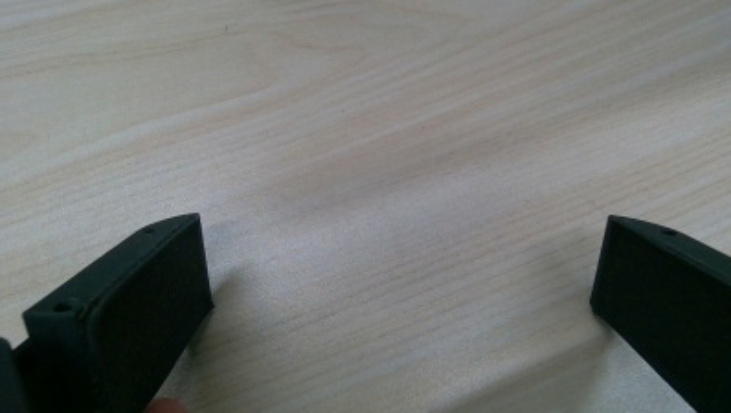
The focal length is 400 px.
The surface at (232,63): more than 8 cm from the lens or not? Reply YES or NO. YES
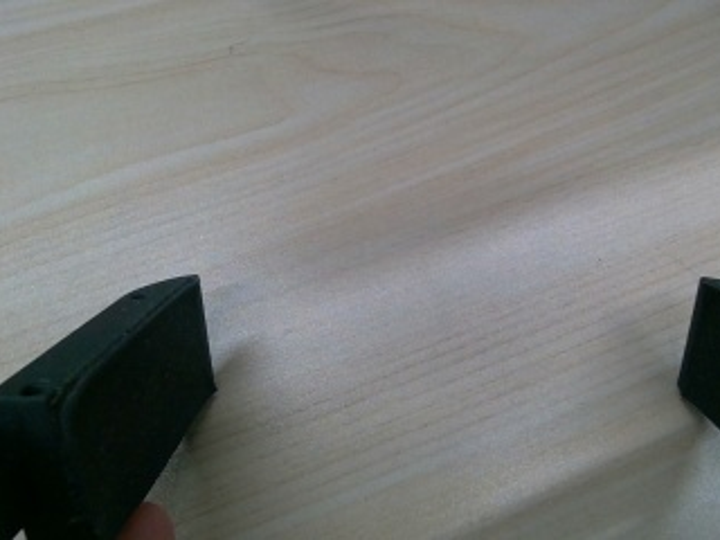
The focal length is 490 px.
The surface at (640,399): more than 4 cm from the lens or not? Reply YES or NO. YES
